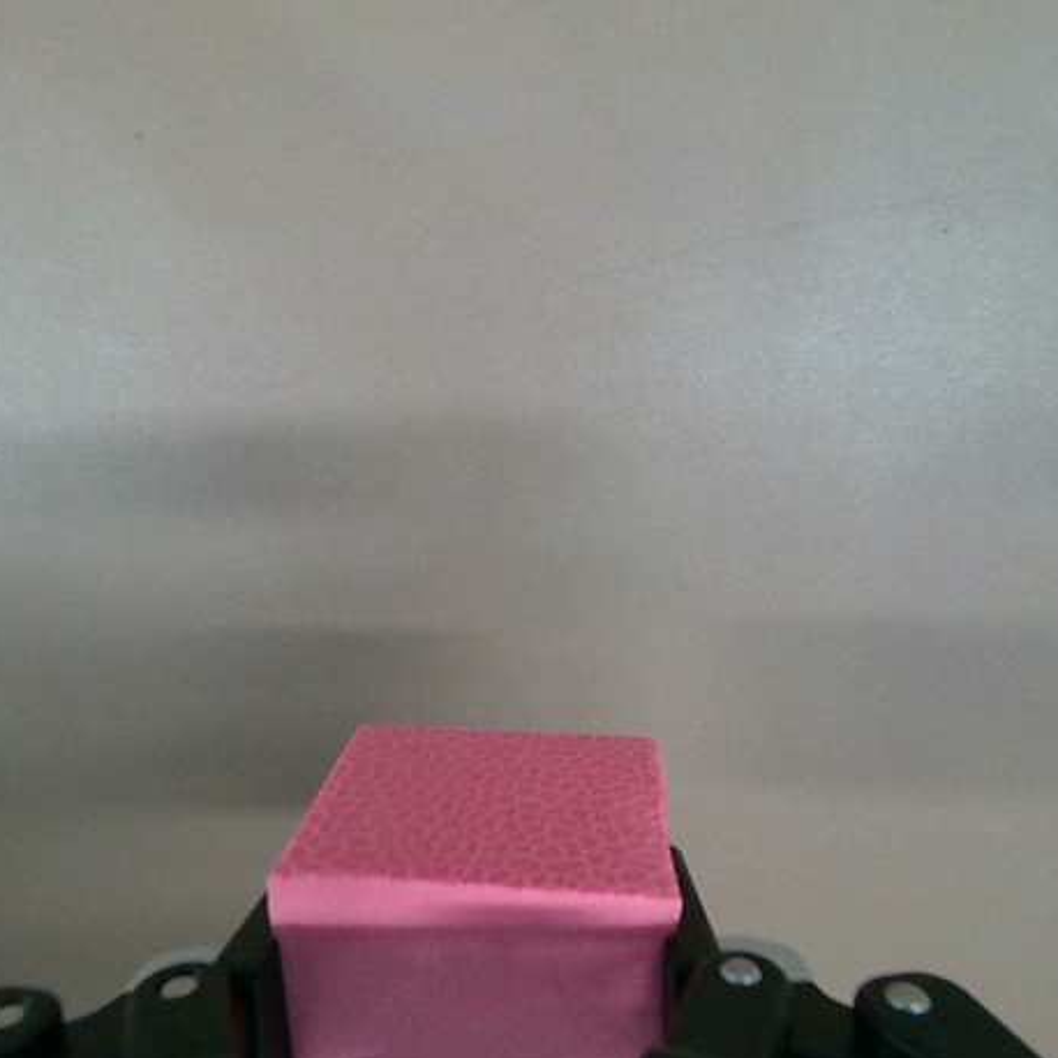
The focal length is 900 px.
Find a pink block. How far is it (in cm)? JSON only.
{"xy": [477, 890], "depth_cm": 12.4}
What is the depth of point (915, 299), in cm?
29.8
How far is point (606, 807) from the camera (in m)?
0.150
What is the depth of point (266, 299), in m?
0.306
